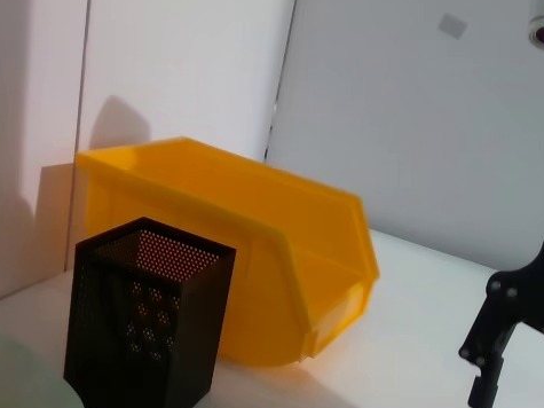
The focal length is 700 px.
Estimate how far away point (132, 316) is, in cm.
40.4
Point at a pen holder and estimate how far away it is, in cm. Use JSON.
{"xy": [149, 330], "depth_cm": 40.4}
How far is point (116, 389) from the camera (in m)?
0.42
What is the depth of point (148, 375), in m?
0.41
